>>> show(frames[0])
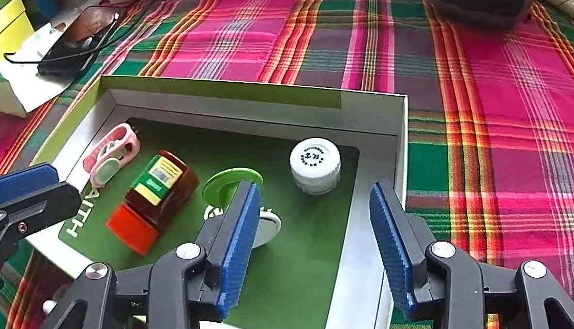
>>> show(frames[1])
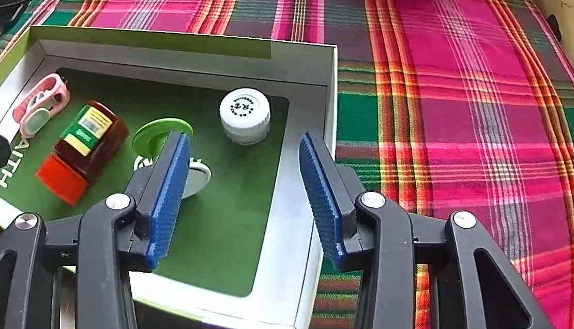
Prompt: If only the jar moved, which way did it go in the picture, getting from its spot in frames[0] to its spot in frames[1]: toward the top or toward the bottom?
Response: Toward the top

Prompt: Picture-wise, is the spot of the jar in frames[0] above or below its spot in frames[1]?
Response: Below

